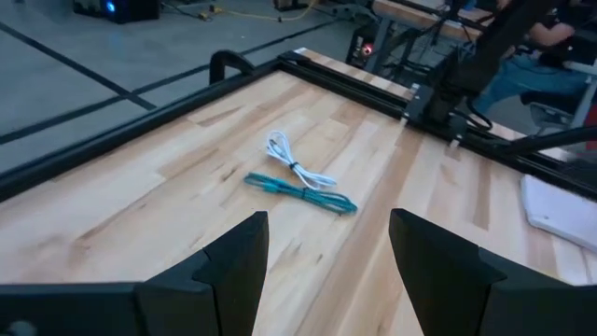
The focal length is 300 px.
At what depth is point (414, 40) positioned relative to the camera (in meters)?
2.593

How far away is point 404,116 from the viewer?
2.015ft

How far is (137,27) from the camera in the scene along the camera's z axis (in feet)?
9.497

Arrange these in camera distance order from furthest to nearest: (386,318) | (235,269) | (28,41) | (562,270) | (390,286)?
(28,41)
(562,270)
(390,286)
(386,318)
(235,269)

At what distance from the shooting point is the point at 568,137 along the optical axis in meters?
0.512

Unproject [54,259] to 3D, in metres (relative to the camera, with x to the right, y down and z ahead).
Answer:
(-0.230, 0.083, 0.279)

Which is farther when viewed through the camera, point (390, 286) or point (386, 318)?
point (390, 286)

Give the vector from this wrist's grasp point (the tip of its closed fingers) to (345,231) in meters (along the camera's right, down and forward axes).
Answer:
(0.045, 0.057, 0.267)

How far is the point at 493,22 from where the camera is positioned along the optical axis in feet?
1.488

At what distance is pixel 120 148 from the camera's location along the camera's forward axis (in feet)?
1.338

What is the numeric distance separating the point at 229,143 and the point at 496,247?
0.408m

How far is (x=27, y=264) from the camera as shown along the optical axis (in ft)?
0.889

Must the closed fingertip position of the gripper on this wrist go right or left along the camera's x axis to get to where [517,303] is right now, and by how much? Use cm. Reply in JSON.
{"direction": "right", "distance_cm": 2.7}

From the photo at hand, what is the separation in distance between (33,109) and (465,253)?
2293mm

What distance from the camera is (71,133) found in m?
1.616

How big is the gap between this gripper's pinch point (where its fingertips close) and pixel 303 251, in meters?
0.244

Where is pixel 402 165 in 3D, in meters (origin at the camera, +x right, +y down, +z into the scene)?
(0.171, -0.009, 0.511)

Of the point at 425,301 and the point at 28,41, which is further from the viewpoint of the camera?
the point at 28,41

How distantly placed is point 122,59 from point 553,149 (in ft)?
8.924

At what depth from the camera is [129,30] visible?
279.9 centimetres

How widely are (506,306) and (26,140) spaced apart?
6.718 feet

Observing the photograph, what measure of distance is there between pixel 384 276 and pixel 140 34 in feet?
10.645

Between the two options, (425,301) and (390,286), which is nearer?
(425,301)

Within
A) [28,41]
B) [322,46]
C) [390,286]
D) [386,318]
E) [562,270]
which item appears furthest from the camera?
[322,46]

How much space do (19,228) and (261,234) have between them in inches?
13.31

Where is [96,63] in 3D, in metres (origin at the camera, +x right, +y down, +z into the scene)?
(-1.534, -0.807, 2.238)

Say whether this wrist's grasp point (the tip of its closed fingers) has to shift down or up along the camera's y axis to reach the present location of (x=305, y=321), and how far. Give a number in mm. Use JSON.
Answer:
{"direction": "down", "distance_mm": 123}
